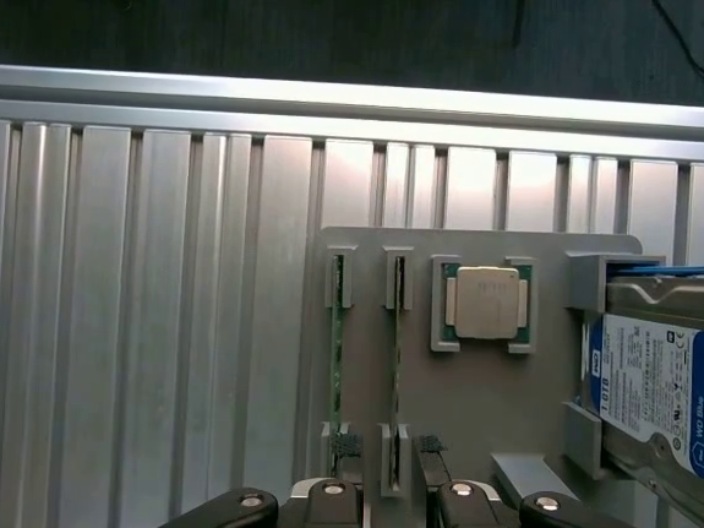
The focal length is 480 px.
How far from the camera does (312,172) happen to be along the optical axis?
31.7 cm

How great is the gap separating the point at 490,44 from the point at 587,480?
1.12 meters

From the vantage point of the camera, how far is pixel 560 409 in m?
0.30

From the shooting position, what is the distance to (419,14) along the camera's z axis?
46.11 inches

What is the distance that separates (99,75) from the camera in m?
0.32

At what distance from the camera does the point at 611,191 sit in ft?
1.01

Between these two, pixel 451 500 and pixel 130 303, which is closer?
pixel 451 500

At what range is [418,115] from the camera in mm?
315

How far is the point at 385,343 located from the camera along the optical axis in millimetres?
302

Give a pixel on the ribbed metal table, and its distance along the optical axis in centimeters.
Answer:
[156, 338], 31.3 centimeters

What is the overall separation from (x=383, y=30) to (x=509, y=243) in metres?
1.03

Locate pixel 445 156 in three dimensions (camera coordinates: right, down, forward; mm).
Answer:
(61, -71, 316)

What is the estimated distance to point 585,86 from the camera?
116.9 centimetres

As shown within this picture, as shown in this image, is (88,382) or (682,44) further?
(682,44)

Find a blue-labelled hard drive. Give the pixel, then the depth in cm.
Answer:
[654,388], 22.0 cm

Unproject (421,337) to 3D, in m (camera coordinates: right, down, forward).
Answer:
(0.044, 0.046, 0.302)

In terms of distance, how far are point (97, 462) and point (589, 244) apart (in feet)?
1.14

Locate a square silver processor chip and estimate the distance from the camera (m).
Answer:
[485, 303], 0.288 m

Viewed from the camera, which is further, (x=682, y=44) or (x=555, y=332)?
(x=682, y=44)

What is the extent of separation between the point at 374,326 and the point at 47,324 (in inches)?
8.37
